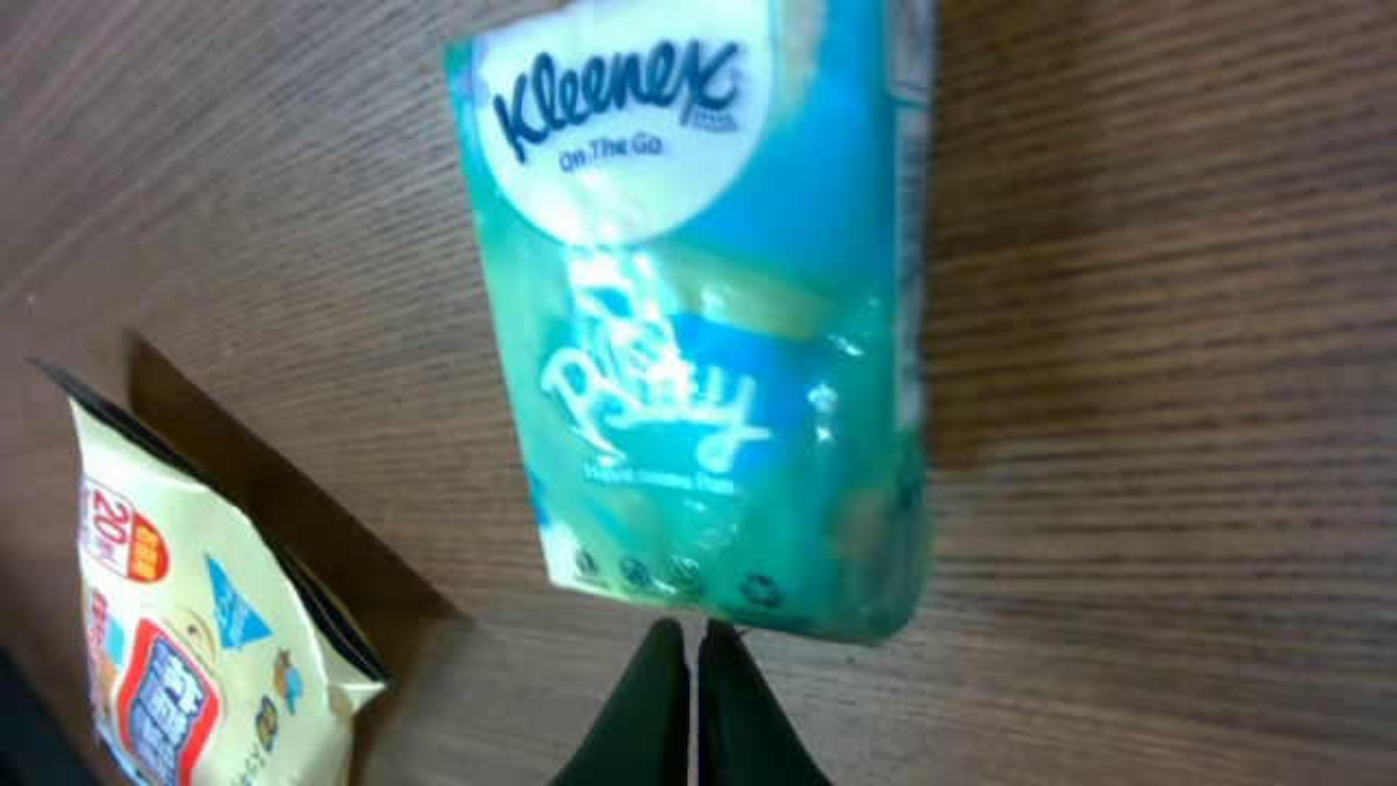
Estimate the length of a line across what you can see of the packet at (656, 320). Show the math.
Actual span ≈ 4.3 cm
Opposite edges: (494, 320), (920, 320)
Span in the image = 920 - 494 = 426 px
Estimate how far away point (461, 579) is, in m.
0.17
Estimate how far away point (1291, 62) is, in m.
0.07
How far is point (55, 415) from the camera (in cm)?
25.7
